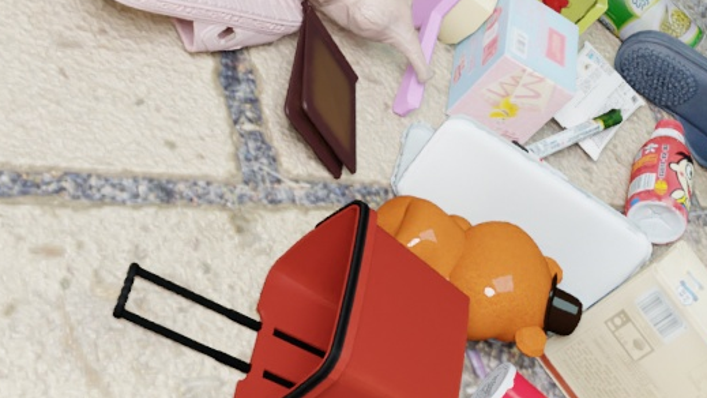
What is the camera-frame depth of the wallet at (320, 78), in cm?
98.1
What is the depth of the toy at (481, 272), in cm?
94.8
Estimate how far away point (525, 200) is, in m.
0.973
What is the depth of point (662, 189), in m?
1.170
